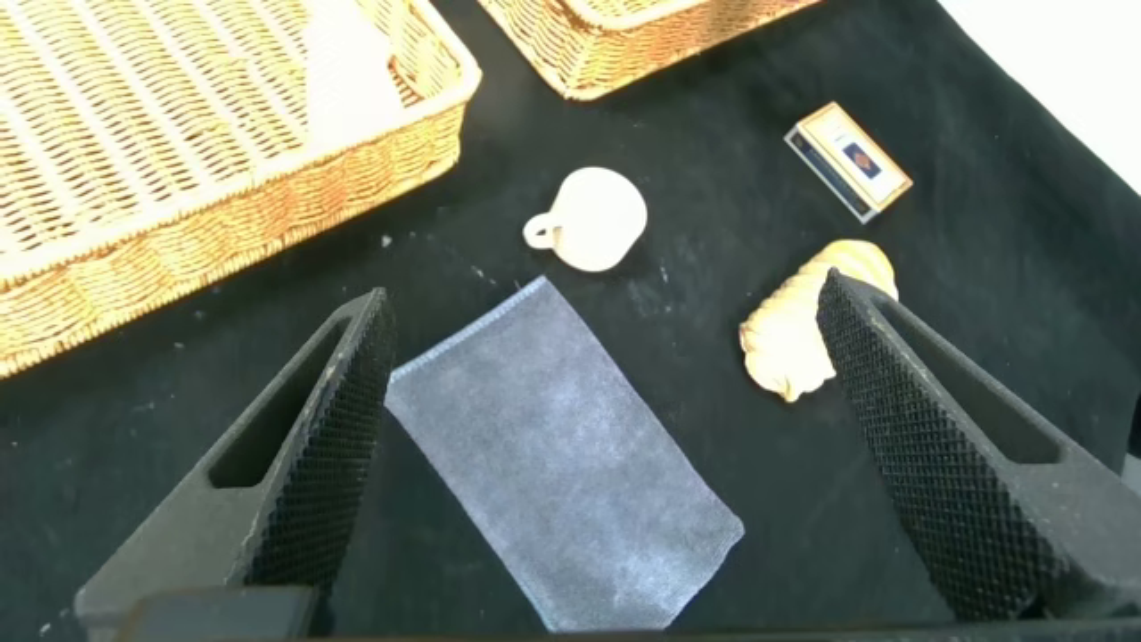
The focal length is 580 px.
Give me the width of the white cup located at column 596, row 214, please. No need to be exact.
5 cm

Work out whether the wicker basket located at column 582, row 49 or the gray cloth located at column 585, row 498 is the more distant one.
the wicker basket

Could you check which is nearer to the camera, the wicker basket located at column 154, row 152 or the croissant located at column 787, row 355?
the wicker basket

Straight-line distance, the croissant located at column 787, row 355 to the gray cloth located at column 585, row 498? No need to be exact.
15 cm

